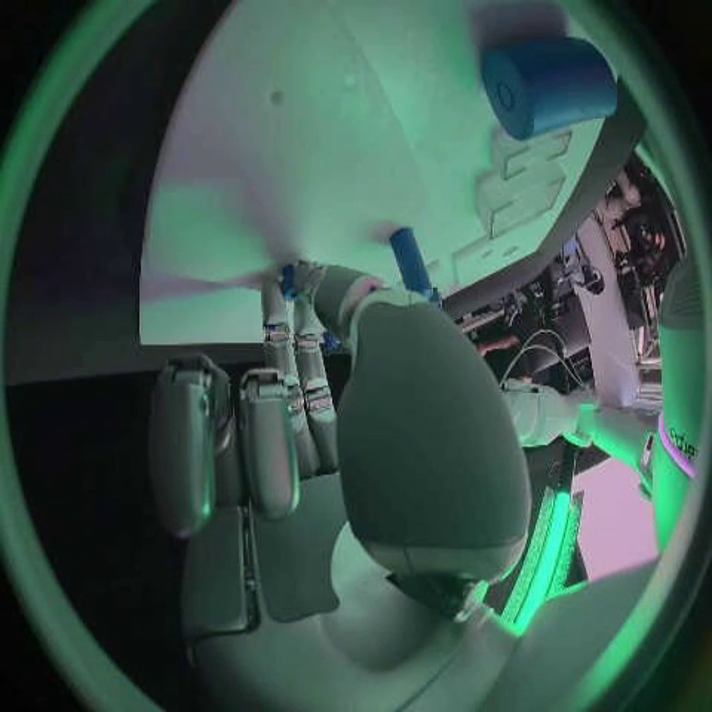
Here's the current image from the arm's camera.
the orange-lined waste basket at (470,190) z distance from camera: No orange-lined waste basket in view
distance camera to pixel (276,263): 4 inches
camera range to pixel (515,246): 8 inches
